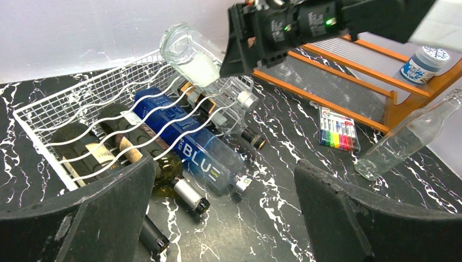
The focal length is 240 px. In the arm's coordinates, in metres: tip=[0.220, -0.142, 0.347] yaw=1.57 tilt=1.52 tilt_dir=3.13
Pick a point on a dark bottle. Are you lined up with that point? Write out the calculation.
Dark bottle: at (82, 167)
Where the gripper would land if it went straight down: (194, 256)
Gap right in the image ≈ -0.208 m
Gap up in the image ≈ 0.122 m
Image right, in the arm's axes = (cos(yaw), sin(yaw)) = (cos(1.57), sin(1.57)) = (0.001, 1.000)
Image up, in the arm's axes = (-sin(yaw), cos(yaw)) = (-1.000, 0.001)
Move = gap right × image right + gap up × image up = -0.208 × (0.001, 1.000) + 0.122 × (-1.000, 0.001) = (-0.122, -0.208) m
Target = tip + move = (0.220, -0.142) + (-0.122, -0.208) = (0.098, -0.350) m
Distance to move = √((-0.122)² + (-0.208)²) = 0.241 m
Lined up (within 0.02 m)? 0.241 ≥ 0.02, so no
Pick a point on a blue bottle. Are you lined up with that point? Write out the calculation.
Blue bottle: at (214, 160)
Where the gripper would land if it went straight down: (194, 256)
Gap right in the image ≈ 0.022 m
Gap up in the image ≈ 0.154 m
Image right, in the arm's axes = (cos(yaw), sin(yaw)) = (cos(1.57), sin(1.57)) = (0.001, 1.000)
Image up, in the arm's axes = (-sin(yaw), cos(yaw)) = (-1.000, 0.001)
Move = gap right × image right + gap up × image up = 0.022 × (0.001, 1.000) + 0.154 × (-1.000, 0.001) = (-0.154, 0.022) m
Target = tip + move = (0.220, -0.142) + (-0.154, 0.022) = (0.066, -0.120) m
Distance to move = √((-0.154)² + 0.022²) = 0.156 m
Lined up (within 0.02 m)? 0.156 ≥ 0.02, so no
